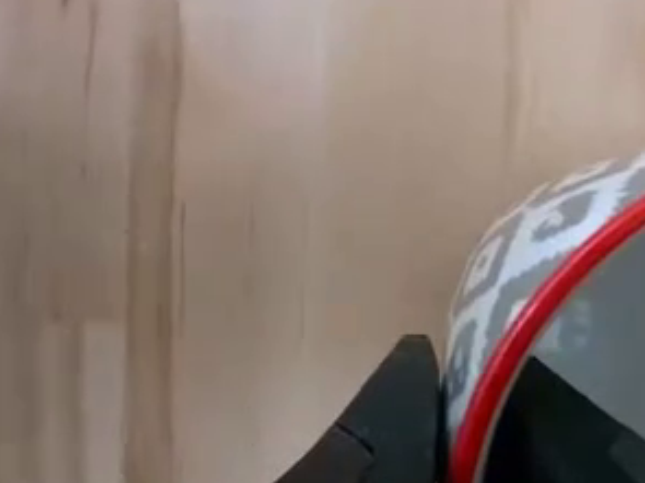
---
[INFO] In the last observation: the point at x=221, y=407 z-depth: 6.8 inches.
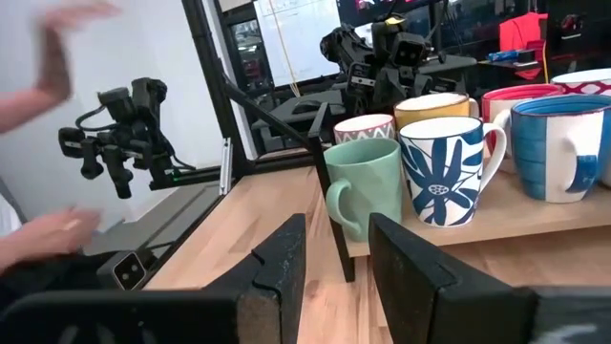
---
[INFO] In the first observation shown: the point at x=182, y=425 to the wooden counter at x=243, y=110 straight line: 3.0 inches.
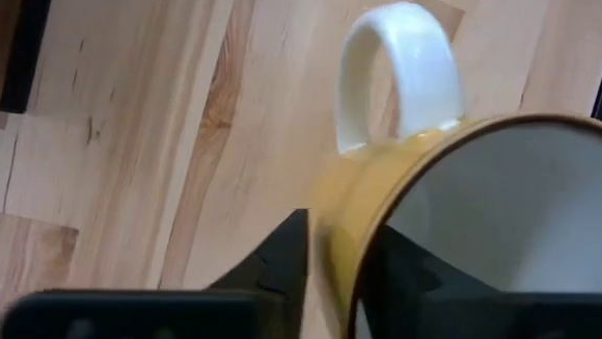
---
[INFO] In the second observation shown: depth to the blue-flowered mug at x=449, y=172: 12.1 inches.
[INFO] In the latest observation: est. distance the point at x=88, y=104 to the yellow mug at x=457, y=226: 6.8 inches.
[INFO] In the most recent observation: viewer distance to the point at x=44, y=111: 6.4 inches.
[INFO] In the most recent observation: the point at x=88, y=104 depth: 6.5 inches.
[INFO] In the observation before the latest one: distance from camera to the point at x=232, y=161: 31.2 inches.
